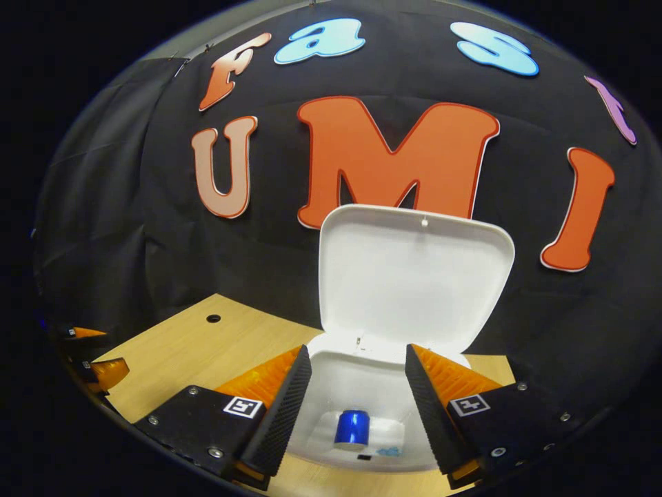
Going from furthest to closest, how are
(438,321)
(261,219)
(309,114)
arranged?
1. (261,219)
2. (309,114)
3. (438,321)

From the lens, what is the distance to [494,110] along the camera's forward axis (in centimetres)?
21.5

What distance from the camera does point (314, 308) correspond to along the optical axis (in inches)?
22.94

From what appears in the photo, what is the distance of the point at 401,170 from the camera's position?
12.77 inches

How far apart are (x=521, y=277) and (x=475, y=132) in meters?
0.328

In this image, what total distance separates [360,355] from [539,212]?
40.1 centimetres

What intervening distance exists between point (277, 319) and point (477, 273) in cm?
65.5

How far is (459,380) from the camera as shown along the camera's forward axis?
0.080m

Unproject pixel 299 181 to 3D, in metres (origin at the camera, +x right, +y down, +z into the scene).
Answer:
(-0.064, -0.149, 0.413)

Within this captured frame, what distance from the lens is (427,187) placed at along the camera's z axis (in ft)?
1.052

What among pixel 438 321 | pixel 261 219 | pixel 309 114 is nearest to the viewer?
pixel 438 321

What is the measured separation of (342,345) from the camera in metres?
0.252

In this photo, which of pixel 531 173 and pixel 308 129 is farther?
pixel 308 129

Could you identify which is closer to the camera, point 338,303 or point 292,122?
point 338,303

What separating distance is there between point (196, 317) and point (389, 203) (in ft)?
2.510

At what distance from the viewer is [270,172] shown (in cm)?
42.9

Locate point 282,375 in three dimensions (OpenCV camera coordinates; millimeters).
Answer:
(-30, 80, 103)

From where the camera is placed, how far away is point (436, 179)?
12.17 inches

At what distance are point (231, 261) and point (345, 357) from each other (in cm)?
48.9

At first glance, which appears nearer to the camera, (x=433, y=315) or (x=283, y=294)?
(x=433, y=315)

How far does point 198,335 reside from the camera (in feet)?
1.920

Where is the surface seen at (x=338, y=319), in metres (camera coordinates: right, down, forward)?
(0.008, 0.097, 0.252)

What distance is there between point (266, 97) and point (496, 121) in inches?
17.63
